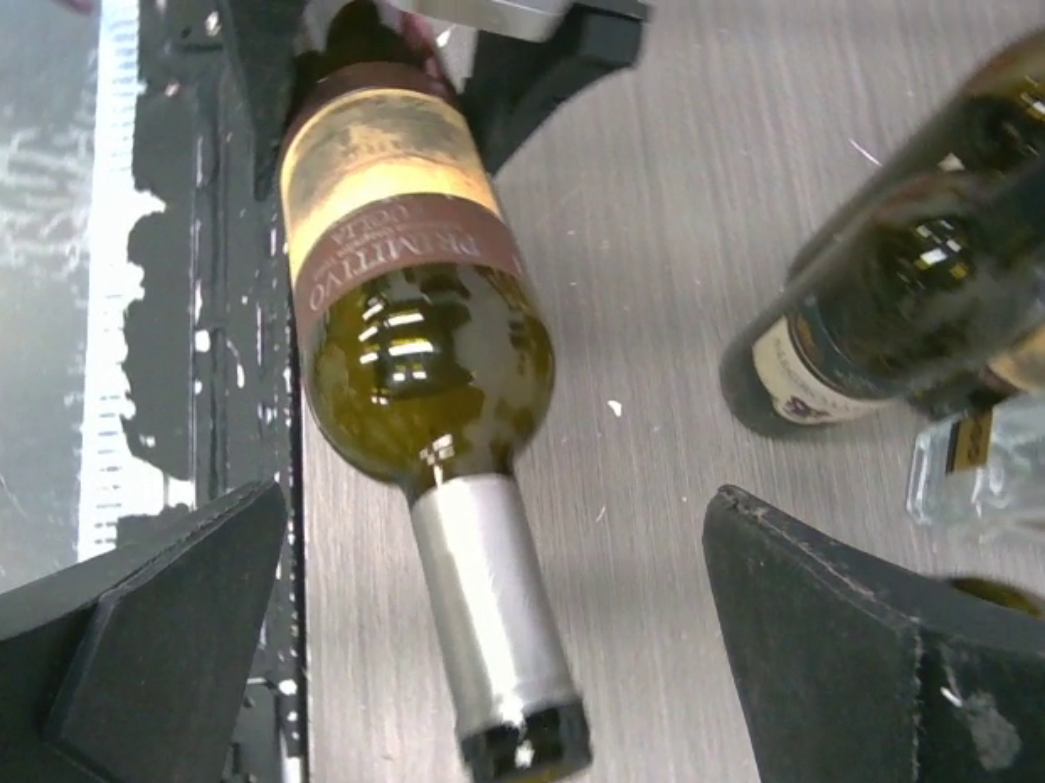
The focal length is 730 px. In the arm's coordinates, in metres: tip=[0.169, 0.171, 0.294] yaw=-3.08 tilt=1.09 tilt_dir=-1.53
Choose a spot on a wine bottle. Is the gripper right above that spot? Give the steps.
Wine bottle: pixel (1032, 96)
Going straight down, the gripper lands at: (484, 511)
Gap right in the image ≈ 0.200 m
Gap up in the image ≈ 0.152 m
Image right, in the arm's axes = (cos(yaw), sin(yaw)) = (cos(-3.08), sin(-3.08)) = (-0.998, -0.062)
Image up, in the arm's axes = (-sin(yaw), cos(yaw)) = (0.062, -0.998)
Move = gap right * image right + gap up * image up = 0.200 * (-0.998, -0.062) + 0.152 * (0.062, -0.998) = (-0.190, -0.164) m
Target = tip + move = (0.169, 0.171) + (-0.190, -0.164) = (-0.021, 0.007) m
Distance to move = sqrt((-0.190)^2 + (-0.164)^2) = 0.251 m
Lined up (within 0.02 m)? 0.251 >= 0.02, so no
